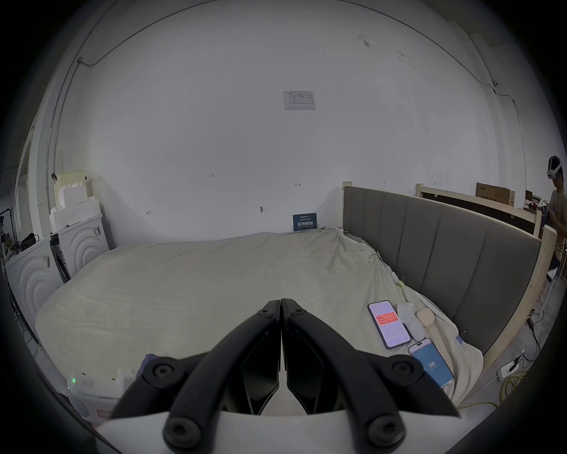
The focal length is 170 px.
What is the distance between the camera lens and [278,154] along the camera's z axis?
1101 millimetres

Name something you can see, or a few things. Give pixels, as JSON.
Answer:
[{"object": "person", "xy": [558, 197]}, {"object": "grey headboard", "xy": [446, 262]}]

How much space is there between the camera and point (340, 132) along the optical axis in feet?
3.532

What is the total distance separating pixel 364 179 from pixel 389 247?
0.769 m

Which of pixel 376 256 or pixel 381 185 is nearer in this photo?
pixel 376 256

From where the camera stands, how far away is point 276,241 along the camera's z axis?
3.367ft

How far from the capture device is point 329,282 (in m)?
0.576

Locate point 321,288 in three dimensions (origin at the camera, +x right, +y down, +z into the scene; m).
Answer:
(0.132, 0.214, 0.548)

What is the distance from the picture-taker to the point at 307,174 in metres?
1.153

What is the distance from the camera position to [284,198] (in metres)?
1.189

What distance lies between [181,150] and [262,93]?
727 millimetres

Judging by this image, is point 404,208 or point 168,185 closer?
point 404,208

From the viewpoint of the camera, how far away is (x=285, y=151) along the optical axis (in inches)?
43.23

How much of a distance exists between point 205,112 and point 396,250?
4.681 ft

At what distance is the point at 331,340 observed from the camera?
6.0 cm

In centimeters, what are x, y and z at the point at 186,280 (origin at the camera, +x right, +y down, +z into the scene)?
(-42.1, 23.3, 63.1)

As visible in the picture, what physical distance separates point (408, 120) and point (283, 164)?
124.1 cm

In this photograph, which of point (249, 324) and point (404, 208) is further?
point (404, 208)
